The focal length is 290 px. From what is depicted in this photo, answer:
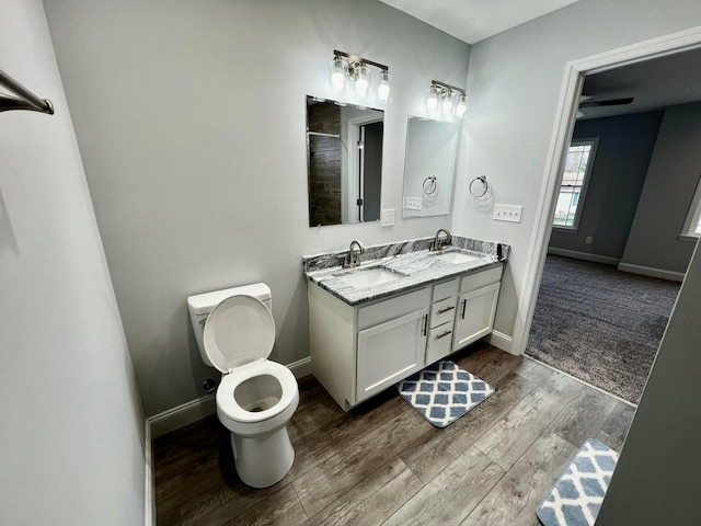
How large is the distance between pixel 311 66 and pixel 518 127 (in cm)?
155

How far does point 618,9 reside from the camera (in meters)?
1.62

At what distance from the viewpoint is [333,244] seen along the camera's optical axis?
2.03 m

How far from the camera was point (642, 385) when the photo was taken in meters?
2.09

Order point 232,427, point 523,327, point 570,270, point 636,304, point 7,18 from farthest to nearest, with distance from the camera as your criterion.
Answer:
point 570,270 > point 636,304 > point 523,327 > point 232,427 > point 7,18

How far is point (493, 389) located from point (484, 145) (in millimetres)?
1881

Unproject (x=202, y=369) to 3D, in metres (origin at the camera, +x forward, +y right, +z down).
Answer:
(1.71, -0.89, 0.64)

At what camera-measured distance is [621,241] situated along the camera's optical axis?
478 centimetres

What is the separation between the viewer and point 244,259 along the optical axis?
5.61 ft

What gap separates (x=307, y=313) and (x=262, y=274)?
0.45 metres

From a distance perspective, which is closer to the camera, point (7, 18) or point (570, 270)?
point (7, 18)

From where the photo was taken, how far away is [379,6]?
71.6 inches

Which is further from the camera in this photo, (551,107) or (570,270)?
(570,270)

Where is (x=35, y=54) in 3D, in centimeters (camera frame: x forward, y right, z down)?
(87, -95, -63)

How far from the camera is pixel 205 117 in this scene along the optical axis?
56.4 inches

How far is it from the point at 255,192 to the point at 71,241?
89 cm

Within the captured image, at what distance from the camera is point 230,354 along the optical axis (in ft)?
5.16

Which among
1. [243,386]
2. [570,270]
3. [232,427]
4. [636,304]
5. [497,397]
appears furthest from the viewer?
[570,270]

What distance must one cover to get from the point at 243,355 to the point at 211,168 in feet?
3.37

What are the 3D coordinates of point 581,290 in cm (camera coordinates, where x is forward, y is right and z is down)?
(380, 305, 37)

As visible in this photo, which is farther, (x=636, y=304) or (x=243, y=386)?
(x=636, y=304)

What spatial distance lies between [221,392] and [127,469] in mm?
404

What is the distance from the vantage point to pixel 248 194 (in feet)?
5.35
